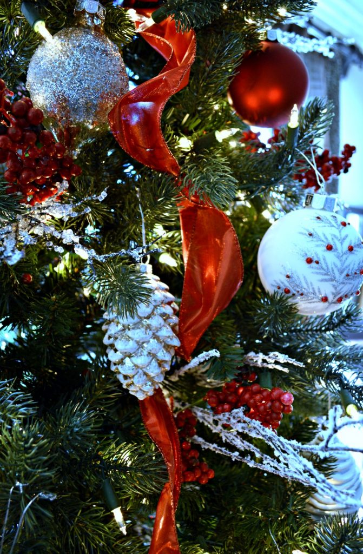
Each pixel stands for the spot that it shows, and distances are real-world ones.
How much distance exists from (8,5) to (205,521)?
58cm

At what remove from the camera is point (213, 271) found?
54 centimetres

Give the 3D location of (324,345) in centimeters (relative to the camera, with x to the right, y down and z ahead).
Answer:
(19, 9, 65)

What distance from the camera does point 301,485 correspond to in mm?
582

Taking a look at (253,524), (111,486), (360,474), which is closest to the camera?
(111,486)

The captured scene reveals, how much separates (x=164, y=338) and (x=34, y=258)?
177 mm

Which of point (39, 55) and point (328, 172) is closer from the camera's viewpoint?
point (39, 55)

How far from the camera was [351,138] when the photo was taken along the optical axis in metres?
2.54

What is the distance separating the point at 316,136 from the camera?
2.06 feet

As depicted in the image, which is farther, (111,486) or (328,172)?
(328,172)

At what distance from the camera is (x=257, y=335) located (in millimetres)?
603

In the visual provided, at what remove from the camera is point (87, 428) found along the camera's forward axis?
1.32 feet

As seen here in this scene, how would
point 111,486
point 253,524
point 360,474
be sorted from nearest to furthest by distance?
point 111,486, point 253,524, point 360,474

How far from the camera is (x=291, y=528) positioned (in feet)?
1.77

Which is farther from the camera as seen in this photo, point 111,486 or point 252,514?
point 252,514

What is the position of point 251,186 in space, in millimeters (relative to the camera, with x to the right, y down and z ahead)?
(86, -110, 603)

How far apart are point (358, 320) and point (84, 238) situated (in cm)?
35

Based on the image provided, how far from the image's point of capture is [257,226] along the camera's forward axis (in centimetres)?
70

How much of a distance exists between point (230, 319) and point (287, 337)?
0.07 meters

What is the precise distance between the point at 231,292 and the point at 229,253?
0.14 feet

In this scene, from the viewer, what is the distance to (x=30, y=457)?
0.35 m

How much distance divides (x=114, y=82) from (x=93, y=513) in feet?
1.35

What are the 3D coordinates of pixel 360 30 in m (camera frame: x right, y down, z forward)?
(0.69, -0.95, 1.90)
